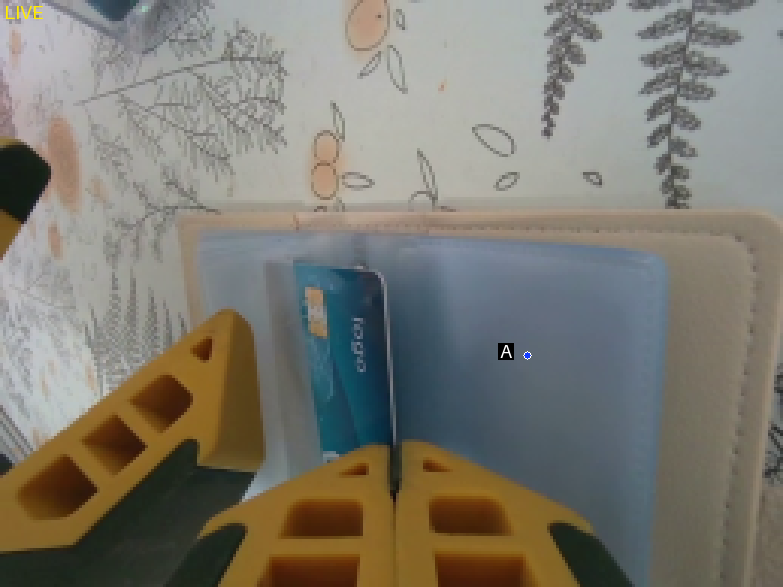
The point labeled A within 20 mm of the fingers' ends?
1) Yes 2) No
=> 2) No
